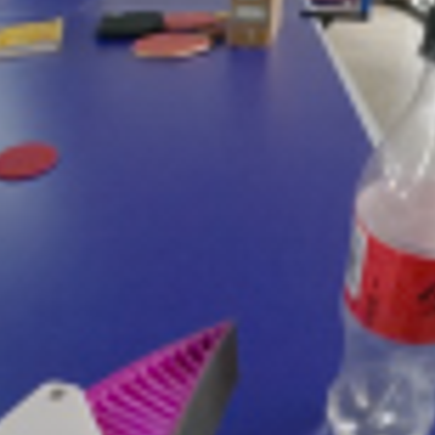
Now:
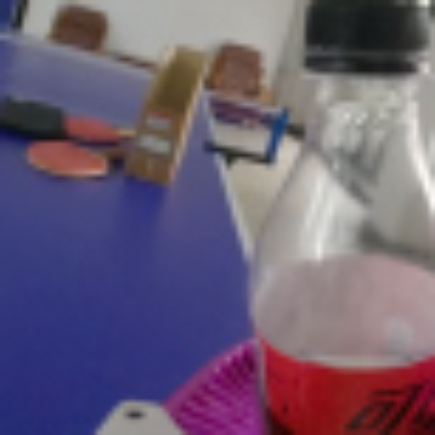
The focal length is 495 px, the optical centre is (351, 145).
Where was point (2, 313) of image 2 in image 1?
[127, 158]
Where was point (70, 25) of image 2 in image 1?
out of view
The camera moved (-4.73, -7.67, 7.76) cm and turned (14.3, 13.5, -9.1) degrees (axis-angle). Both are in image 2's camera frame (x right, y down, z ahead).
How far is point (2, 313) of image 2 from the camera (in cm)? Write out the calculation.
Same point in image 1: (127, 158)
Lens distortion: too large to triangulate
Estimated depth ≈ 36.8 cm
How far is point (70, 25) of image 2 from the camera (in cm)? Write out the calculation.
Same point in image 1: out of view, so can't triangulate
Estimated depth ≈ 525.9 cm
